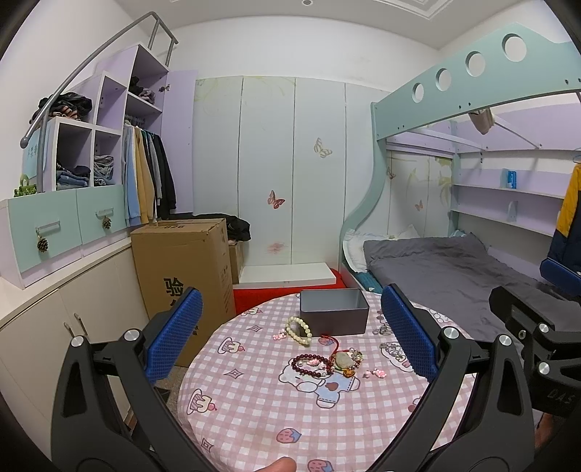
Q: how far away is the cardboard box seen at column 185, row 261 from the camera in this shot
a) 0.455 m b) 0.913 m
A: b) 0.913 m
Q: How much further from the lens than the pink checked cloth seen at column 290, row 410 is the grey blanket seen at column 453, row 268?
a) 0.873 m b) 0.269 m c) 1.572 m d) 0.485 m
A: a) 0.873 m
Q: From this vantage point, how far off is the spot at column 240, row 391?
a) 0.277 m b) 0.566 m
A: a) 0.277 m
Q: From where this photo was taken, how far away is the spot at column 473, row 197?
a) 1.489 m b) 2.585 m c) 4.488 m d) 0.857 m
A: a) 1.489 m
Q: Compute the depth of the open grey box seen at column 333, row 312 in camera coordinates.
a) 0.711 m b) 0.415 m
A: b) 0.415 m
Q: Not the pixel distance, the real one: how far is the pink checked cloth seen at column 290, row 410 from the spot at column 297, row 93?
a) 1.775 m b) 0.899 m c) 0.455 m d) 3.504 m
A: a) 1.775 m
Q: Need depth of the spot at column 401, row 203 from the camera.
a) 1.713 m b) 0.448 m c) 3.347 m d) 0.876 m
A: a) 1.713 m
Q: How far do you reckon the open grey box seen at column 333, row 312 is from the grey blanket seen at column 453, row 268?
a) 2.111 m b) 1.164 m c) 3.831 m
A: b) 1.164 m
